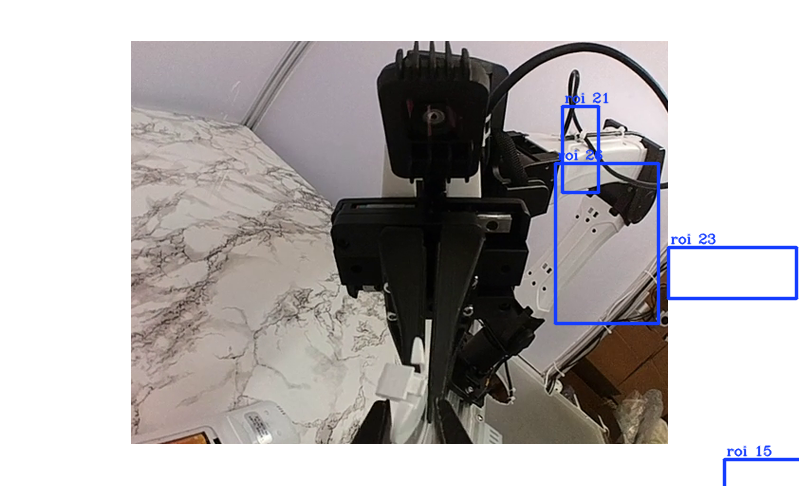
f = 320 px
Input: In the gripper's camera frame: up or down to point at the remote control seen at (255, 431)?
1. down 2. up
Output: 1
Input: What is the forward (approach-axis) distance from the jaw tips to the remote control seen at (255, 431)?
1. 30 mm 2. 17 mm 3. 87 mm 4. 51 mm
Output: 4
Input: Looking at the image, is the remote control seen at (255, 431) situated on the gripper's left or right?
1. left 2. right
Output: 1
